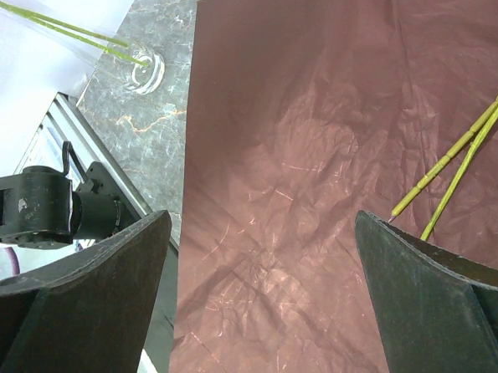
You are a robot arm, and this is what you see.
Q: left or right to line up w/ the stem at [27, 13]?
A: left
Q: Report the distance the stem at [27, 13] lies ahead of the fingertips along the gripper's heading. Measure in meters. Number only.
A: 0.290
